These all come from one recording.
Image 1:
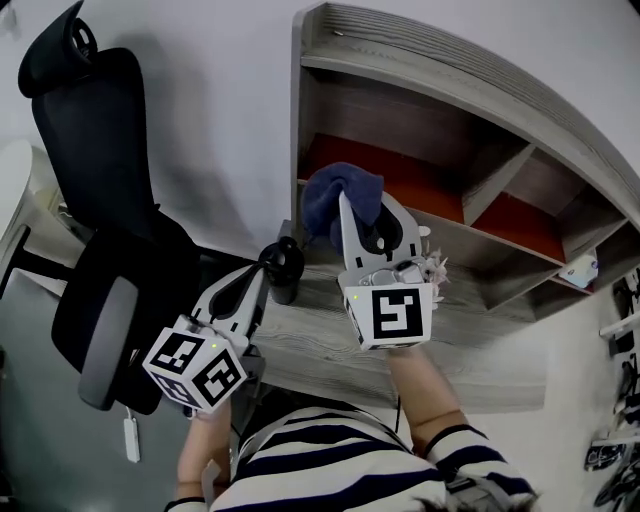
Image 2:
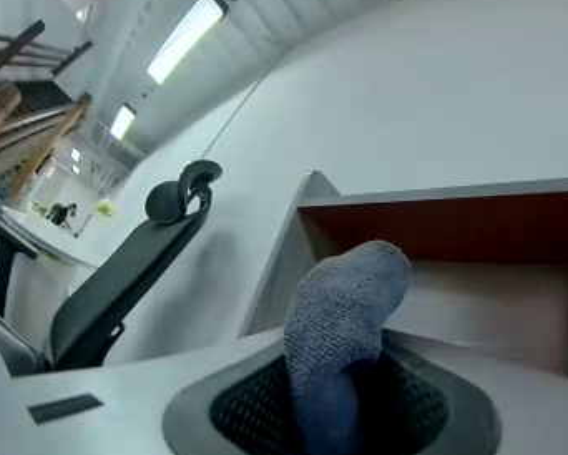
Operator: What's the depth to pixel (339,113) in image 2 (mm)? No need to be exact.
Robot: 604
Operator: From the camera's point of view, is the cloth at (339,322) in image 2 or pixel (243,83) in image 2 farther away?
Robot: pixel (243,83) in image 2
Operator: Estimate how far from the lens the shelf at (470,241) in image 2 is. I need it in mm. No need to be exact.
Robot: 198
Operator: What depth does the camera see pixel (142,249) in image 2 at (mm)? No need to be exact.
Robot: 562
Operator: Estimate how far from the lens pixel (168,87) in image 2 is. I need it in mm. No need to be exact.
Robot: 2485
